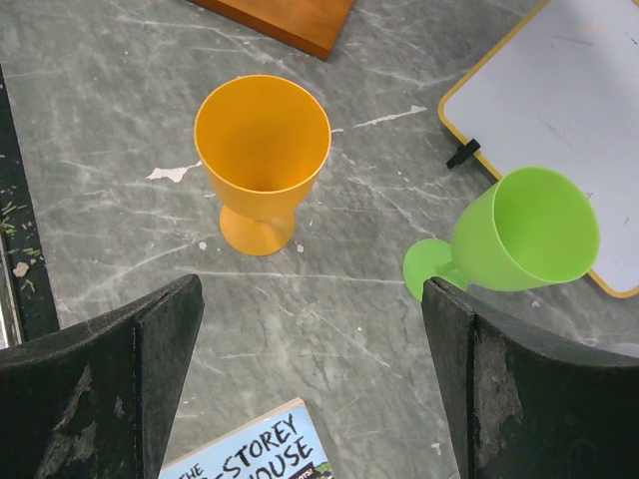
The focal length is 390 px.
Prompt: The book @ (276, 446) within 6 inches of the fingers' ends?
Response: no

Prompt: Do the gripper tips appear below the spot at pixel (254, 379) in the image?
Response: no

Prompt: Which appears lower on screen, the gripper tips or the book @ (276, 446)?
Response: the book @ (276, 446)

